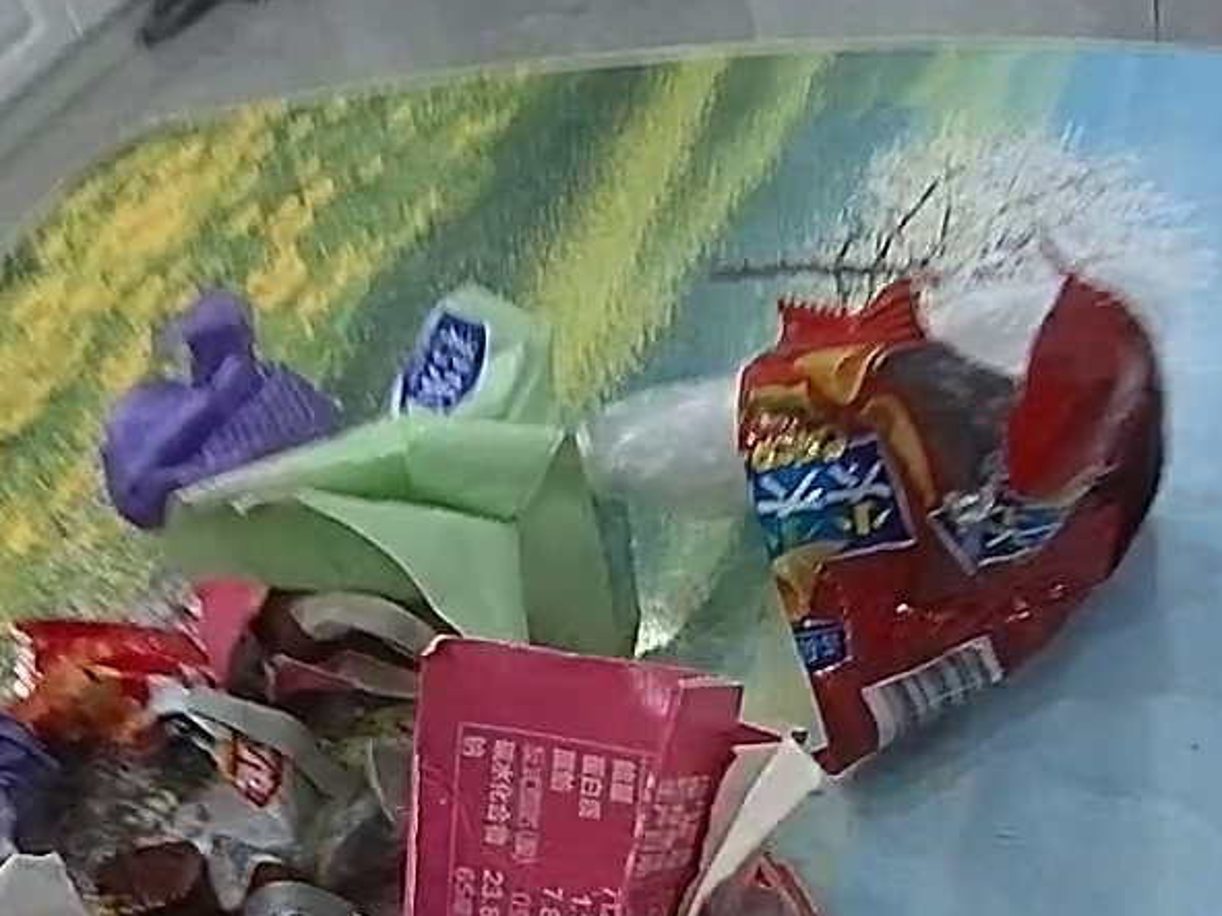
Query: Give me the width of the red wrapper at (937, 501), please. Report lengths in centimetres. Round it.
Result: ~6 centimeters
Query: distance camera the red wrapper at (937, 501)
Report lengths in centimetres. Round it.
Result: ~18 centimeters
